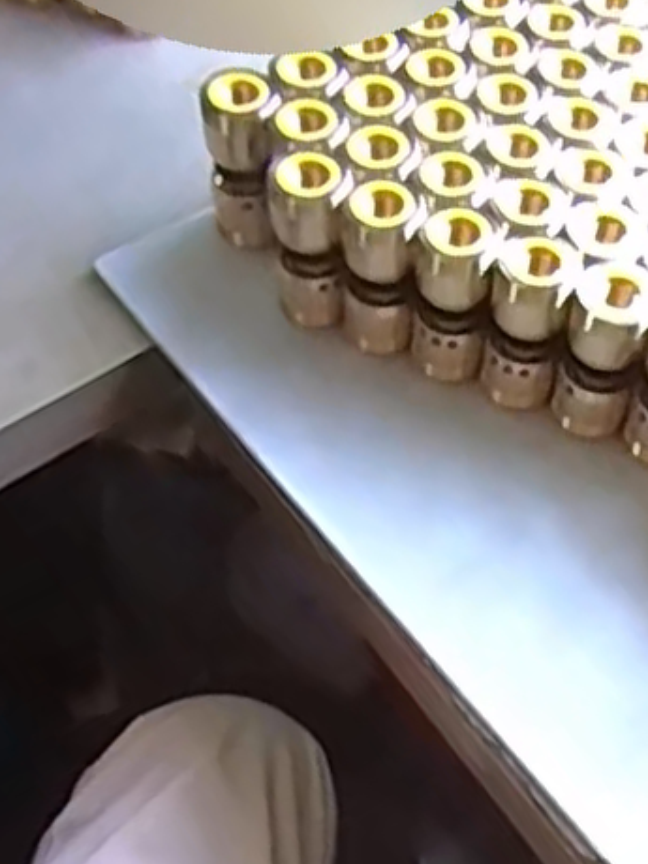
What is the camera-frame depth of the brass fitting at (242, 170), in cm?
60.9
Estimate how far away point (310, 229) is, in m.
0.570
